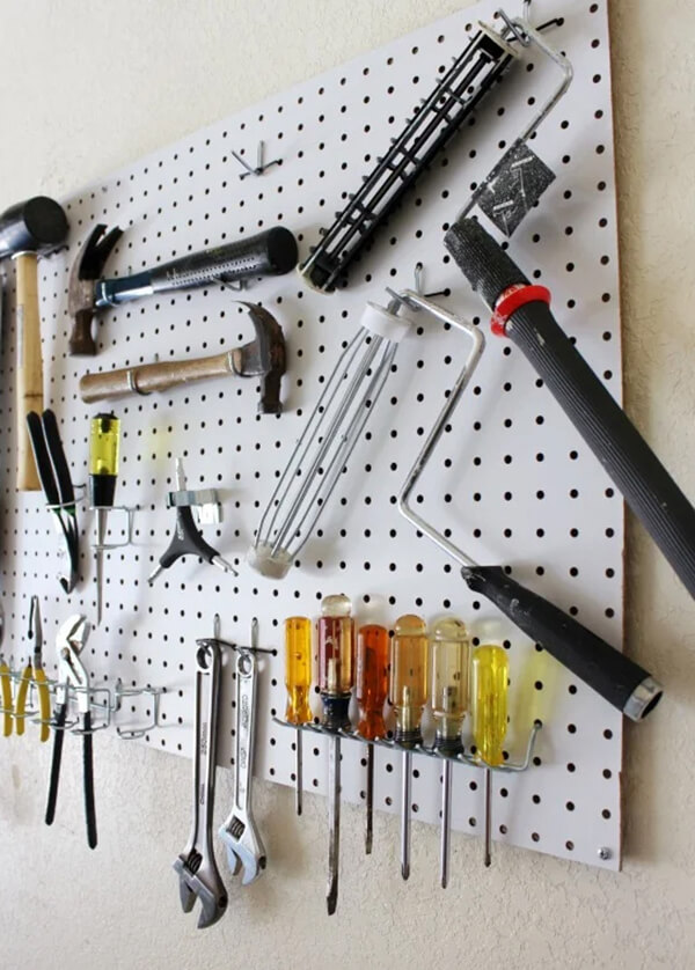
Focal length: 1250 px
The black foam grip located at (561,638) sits 847 millimeters from the camera.
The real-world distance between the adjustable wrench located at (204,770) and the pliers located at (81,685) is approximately 168 millimeters.
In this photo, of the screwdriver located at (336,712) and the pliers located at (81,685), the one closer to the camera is the screwdriver.
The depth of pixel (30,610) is 1298 millimeters.
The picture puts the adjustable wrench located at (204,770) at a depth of 1113 millimeters.
